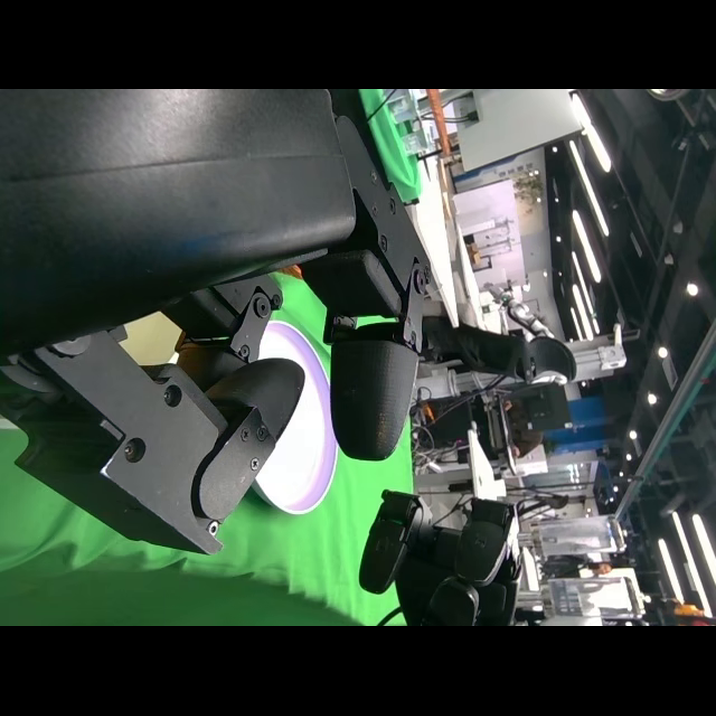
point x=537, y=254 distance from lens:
19 feet
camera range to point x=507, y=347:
7 feet
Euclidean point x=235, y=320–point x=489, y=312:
10 feet
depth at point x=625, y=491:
19 feet
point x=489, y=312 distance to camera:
10 feet
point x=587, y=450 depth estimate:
20 feet
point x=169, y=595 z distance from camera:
1 foot
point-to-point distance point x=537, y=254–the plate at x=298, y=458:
19 feet
